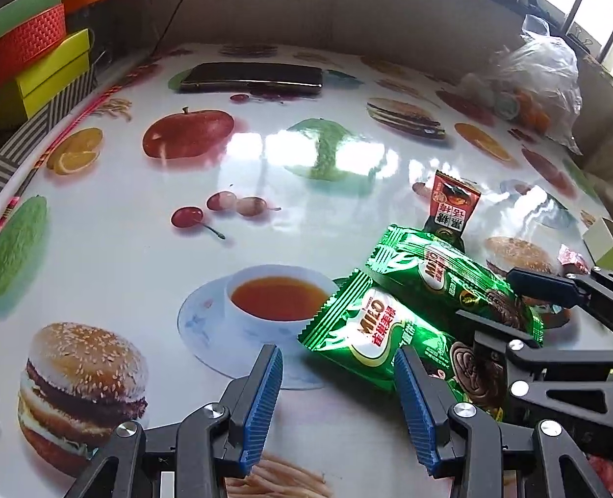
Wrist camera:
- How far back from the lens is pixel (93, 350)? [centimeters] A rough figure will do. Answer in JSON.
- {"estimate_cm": 12}
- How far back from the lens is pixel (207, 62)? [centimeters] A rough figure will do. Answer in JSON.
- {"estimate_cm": 33}
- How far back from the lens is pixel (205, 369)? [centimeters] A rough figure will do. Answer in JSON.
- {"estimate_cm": 13}
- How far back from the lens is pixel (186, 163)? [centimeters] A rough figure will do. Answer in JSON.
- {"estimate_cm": 21}
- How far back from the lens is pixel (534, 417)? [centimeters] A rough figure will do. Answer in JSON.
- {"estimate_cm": 7}
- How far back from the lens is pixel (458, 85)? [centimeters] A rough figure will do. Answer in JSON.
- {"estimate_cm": 40}
